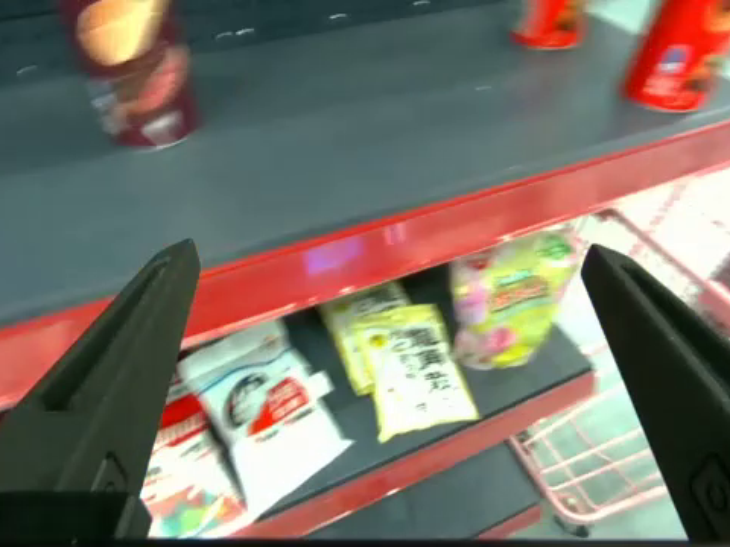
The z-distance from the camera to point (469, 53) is 0.482 meters.
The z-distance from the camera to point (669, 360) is 0.094 meters.
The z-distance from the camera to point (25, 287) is 0.263 meters.
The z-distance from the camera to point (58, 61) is 0.436 meters.
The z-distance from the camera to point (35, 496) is 0.062 meters.
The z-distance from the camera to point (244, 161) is 0.346 meters.
